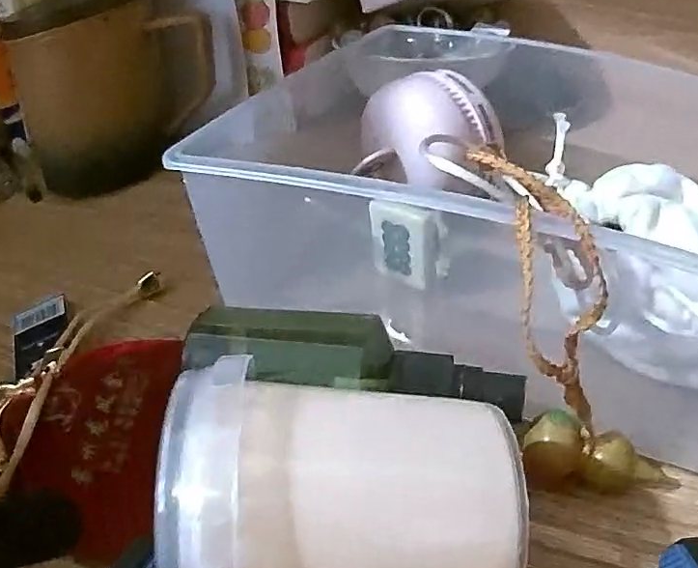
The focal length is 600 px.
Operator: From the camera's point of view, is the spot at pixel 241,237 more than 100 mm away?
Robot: yes
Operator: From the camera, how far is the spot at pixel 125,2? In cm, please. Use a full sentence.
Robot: The distance between the lens and the spot at pixel 125,2 is 27.7 cm.
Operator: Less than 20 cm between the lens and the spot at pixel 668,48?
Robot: no
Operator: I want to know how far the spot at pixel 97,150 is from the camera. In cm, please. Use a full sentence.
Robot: The spot at pixel 97,150 is at a depth of 30.8 cm.
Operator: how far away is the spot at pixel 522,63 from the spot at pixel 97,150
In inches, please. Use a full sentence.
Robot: From the spot at pixel 97,150 to the spot at pixel 522,63 it is 8.8 in.
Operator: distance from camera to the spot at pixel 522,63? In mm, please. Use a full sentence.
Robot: In camera coordinates, the spot at pixel 522,63 has a depth of 256 mm.
